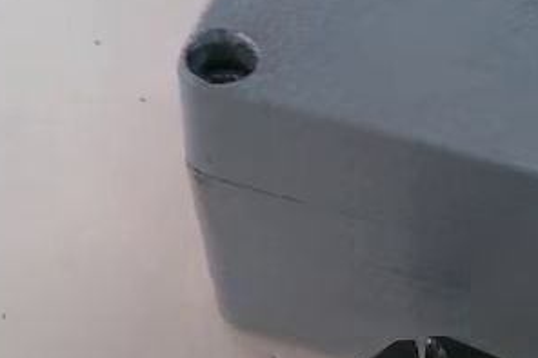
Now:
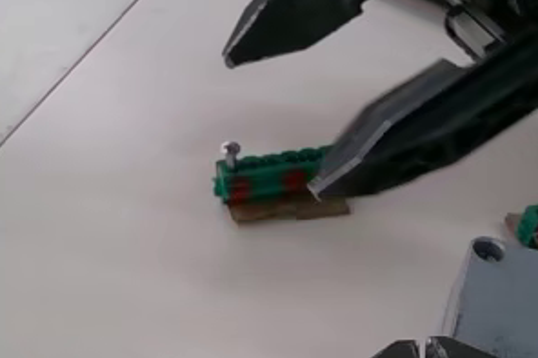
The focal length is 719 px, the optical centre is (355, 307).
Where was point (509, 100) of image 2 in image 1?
out of view
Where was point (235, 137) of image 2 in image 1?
out of view
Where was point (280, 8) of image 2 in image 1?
out of view
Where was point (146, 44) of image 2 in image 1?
out of view
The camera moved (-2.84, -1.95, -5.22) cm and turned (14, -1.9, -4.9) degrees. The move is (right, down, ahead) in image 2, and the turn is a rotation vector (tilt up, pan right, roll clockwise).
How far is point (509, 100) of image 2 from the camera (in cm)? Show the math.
In image 1: out of view, so can't triangulate
Depth ≈ 18.8 cm
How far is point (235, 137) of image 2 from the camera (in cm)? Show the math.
In image 1: out of view, so can't triangulate
Depth ≈ 24.9 cm
